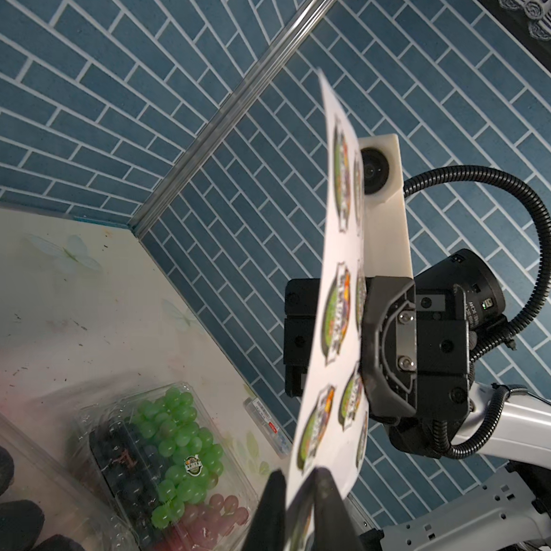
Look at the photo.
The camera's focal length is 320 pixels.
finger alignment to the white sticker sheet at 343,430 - Right 15 millimeters / up 0 millimeters.
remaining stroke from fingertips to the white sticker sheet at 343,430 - 14 millimeters.
